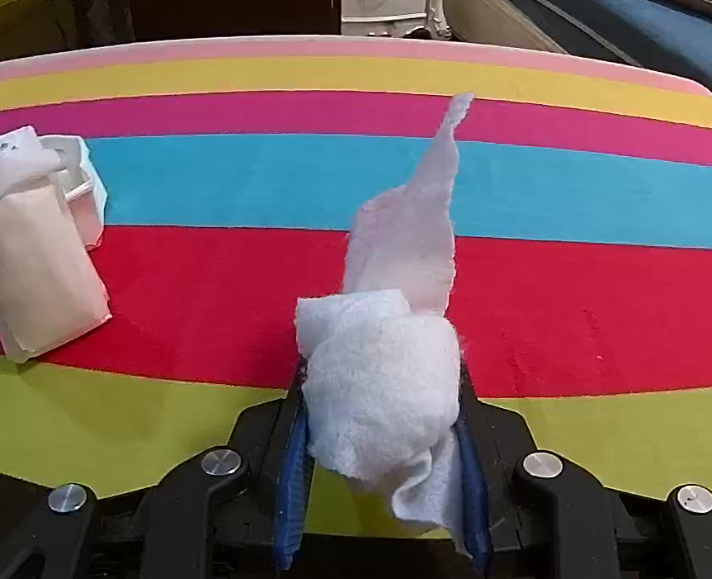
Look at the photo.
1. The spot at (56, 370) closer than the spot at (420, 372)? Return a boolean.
false
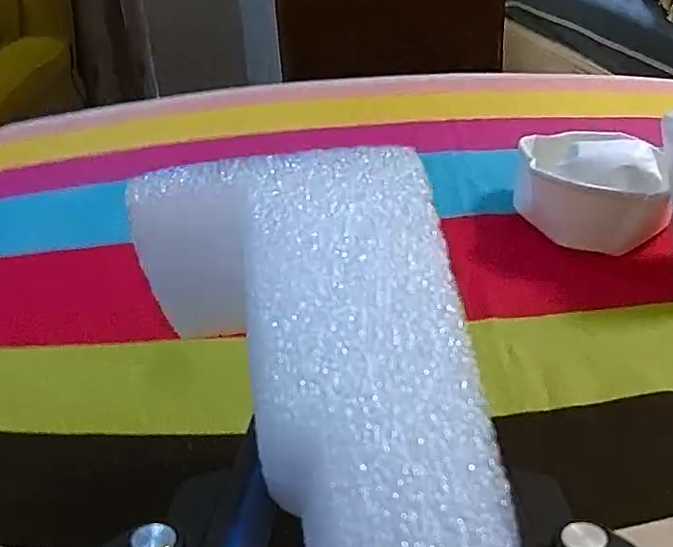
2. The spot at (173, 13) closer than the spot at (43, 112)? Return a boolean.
false
